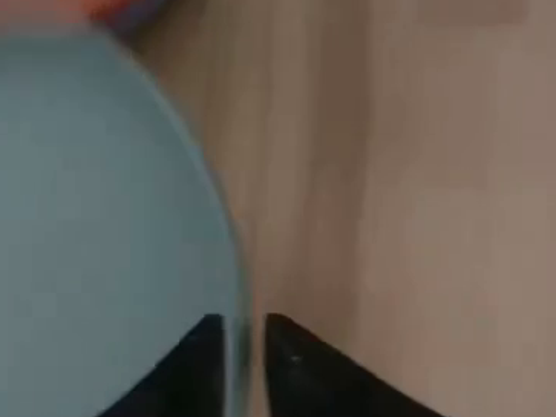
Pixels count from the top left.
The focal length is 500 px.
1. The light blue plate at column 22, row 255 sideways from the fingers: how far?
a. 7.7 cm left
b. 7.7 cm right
a
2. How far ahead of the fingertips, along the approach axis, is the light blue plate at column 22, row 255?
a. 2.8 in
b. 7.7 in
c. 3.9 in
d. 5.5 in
a
